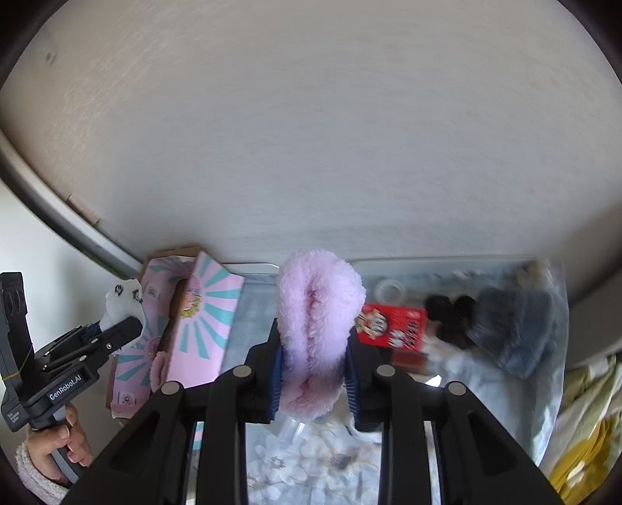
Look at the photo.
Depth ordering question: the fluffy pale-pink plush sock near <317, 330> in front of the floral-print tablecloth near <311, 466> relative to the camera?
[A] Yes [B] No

A

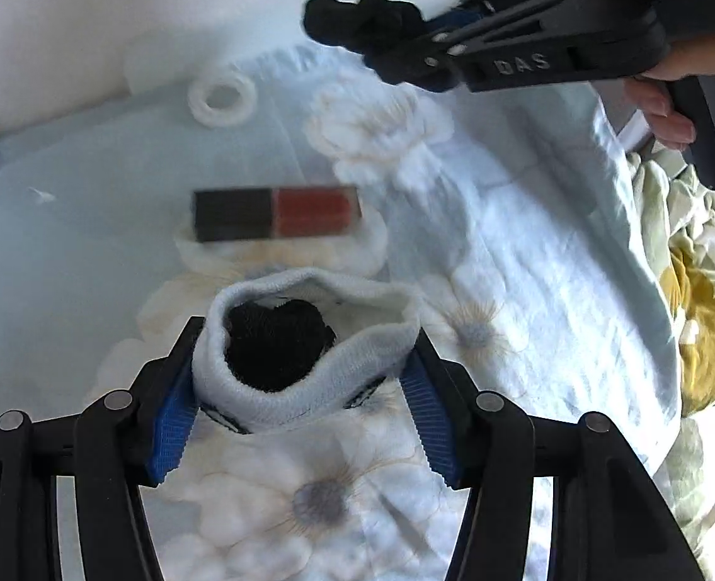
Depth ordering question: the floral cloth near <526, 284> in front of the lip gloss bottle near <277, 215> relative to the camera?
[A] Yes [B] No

B

